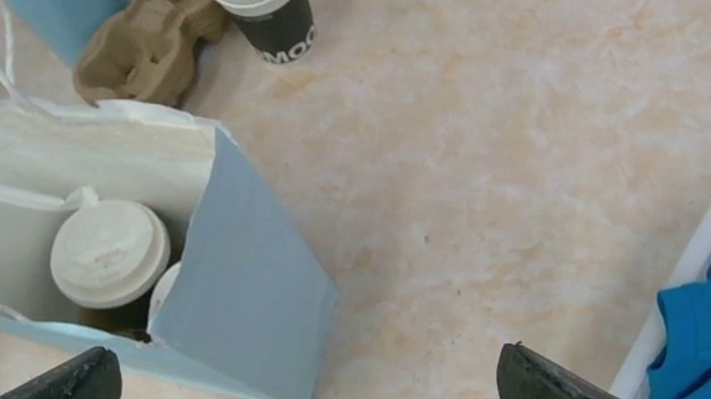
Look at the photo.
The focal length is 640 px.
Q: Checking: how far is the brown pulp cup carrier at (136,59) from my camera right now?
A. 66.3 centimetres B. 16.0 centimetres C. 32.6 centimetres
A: A. 66.3 centimetres
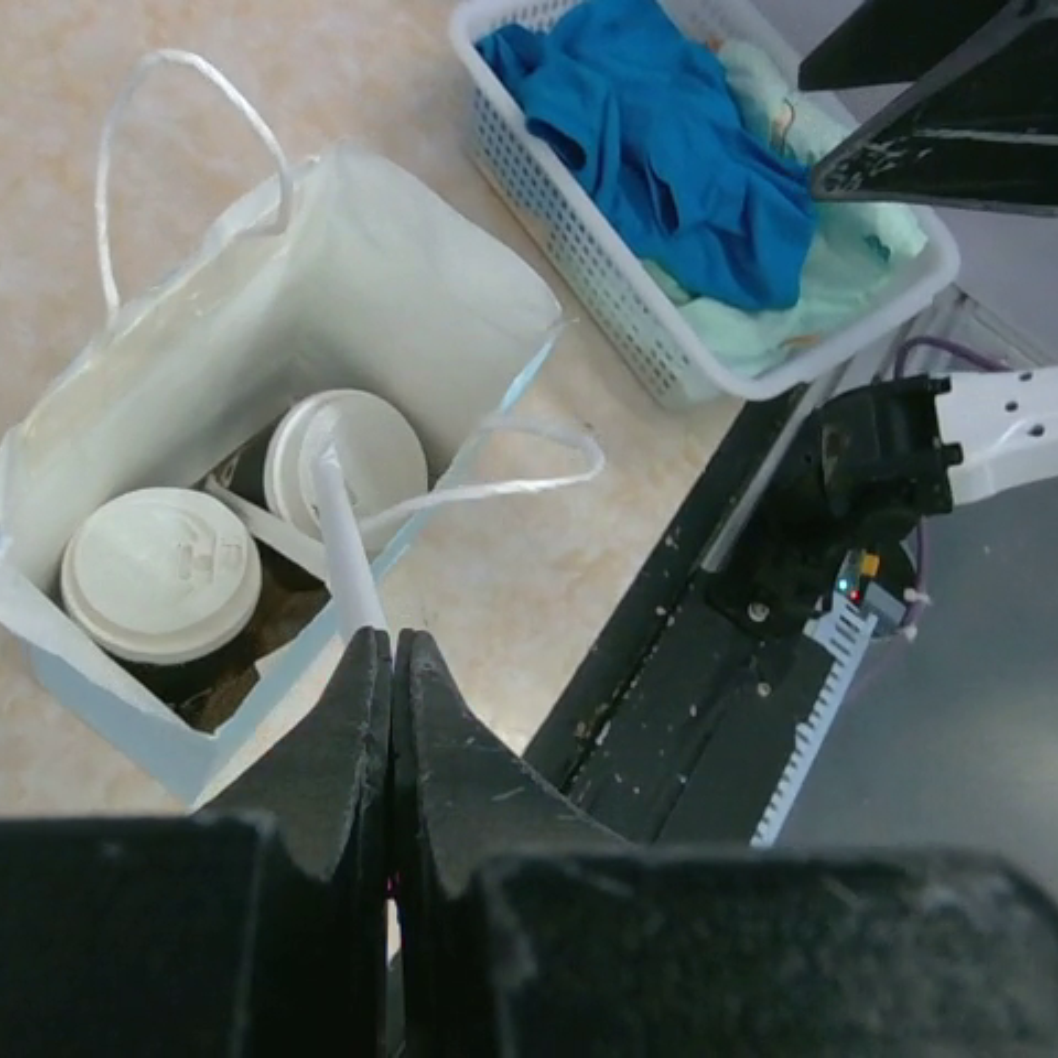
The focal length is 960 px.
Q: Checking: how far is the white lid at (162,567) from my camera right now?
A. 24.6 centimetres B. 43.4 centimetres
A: B. 43.4 centimetres
